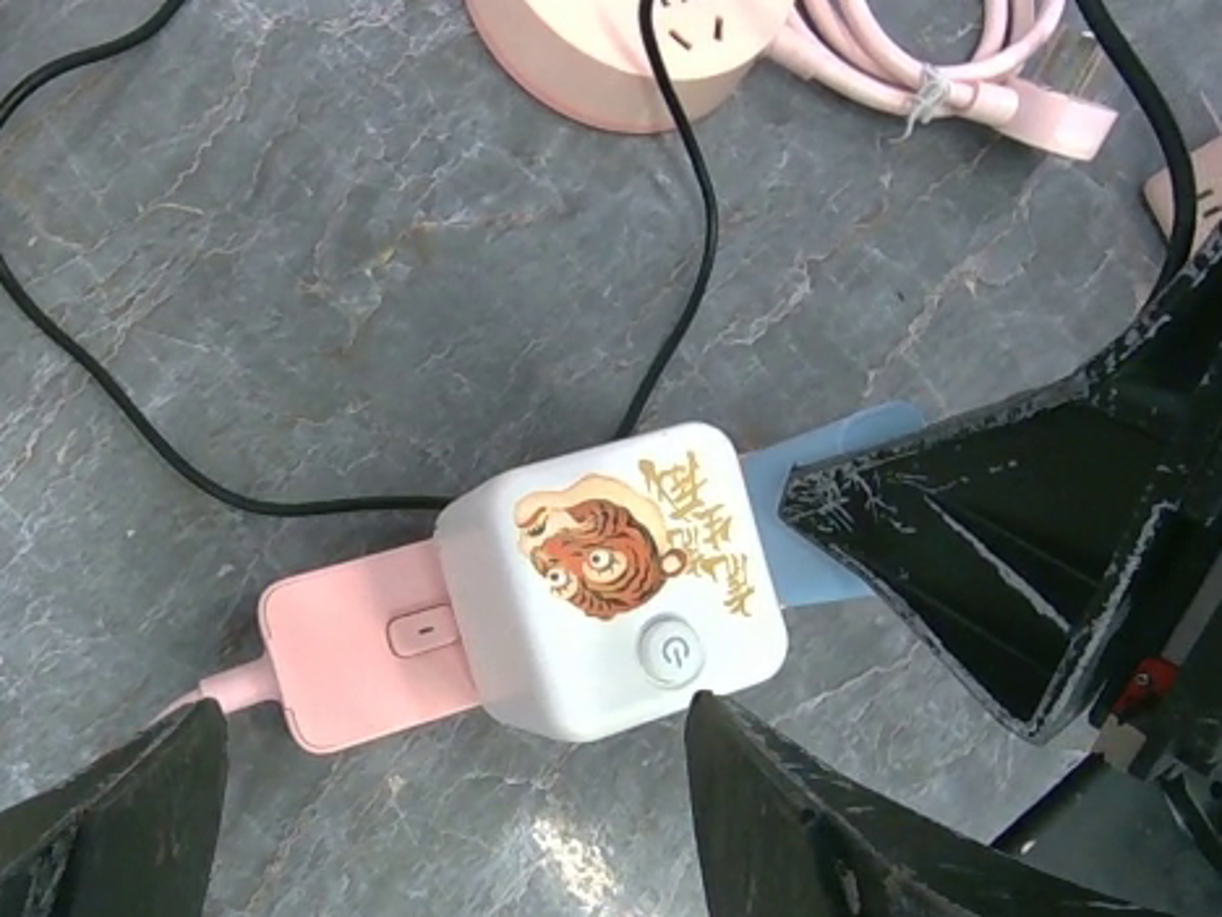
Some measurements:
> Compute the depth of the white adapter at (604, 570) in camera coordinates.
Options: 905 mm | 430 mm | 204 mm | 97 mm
204 mm
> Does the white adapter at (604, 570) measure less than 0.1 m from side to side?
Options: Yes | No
Yes
